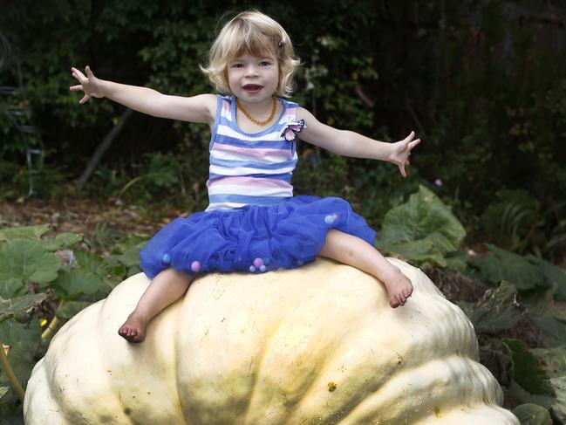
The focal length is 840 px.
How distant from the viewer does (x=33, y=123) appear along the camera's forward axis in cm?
668

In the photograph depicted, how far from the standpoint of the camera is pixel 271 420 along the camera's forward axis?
1927 millimetres

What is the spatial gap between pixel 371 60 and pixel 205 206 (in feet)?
6.33

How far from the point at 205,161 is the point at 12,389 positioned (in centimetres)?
416

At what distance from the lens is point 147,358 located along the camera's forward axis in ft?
6.61

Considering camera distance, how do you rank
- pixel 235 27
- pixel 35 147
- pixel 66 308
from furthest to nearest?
pixel 35 147
pixel 66 308
pixel 235 27

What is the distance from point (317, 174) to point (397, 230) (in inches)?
104

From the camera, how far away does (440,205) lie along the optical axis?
3607 millimetres

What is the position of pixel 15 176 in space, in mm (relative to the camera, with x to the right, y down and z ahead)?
(-2035, -272, 6410)

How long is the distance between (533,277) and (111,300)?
2130 millimetres

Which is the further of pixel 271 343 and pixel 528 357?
pixel 528 357

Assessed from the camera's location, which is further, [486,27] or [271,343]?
[486,27]

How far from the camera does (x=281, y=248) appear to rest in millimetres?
2082

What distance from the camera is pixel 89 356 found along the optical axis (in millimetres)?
2090

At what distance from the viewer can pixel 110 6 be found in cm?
648

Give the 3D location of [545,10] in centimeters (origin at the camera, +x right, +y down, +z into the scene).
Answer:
(219, -168, 702)

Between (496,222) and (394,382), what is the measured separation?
3693 millimetres

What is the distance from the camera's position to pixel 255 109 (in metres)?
2.40

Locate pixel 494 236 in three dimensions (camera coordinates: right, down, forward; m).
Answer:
(1.37, 0.16, 5.48)

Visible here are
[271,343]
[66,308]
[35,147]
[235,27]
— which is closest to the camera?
[271,343]

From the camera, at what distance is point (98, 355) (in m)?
2.08

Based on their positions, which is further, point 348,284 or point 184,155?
point 184,155

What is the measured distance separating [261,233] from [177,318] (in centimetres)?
30
